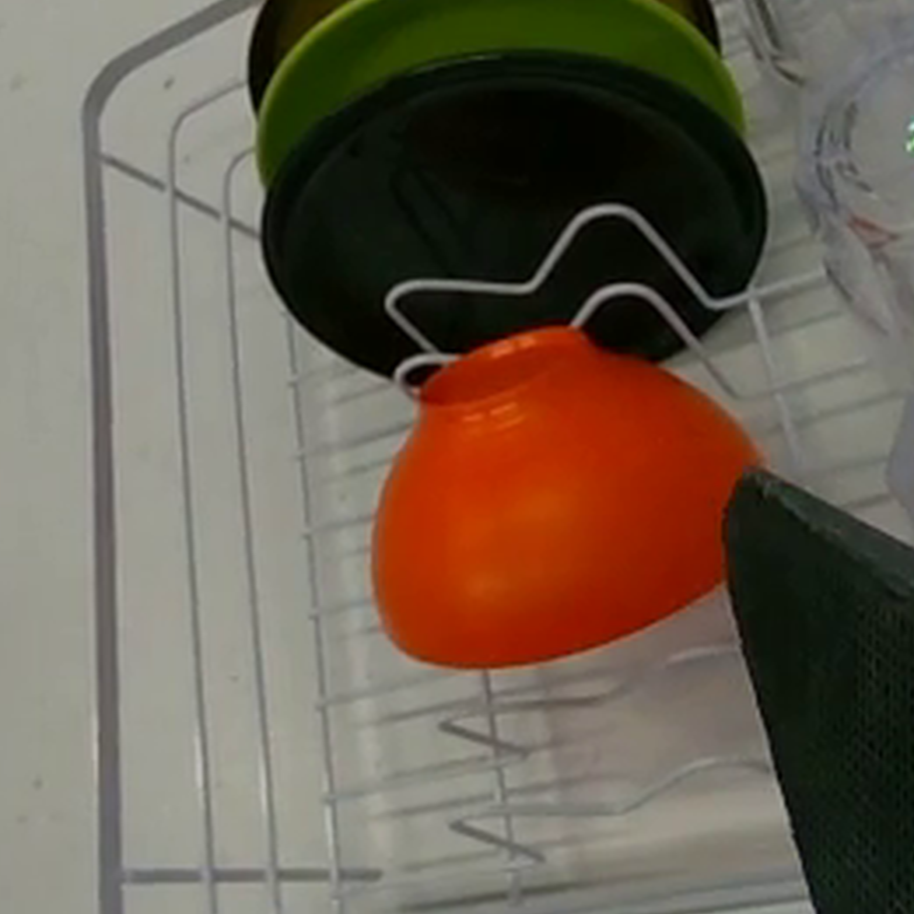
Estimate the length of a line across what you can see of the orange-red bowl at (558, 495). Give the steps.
Real span: about 8.3 cm
Opposite edges: (510, 668), (608, 354)
Span in pixels = sqrt((608 - 510)^2 + (668 - 354)^2) = 329 px
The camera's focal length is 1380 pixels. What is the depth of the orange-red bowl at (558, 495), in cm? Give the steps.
Distance = focal length * real span / span in pixels = 1380 * 8.3 / 329 = 34.8 cm
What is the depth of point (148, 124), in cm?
63.9
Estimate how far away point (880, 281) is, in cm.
33.2
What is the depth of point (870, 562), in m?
0.11
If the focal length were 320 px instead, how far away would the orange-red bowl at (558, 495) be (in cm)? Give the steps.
Distance = focal length * real span / span in pixels = 320 * 8.3 / 329 = 8.1 cm
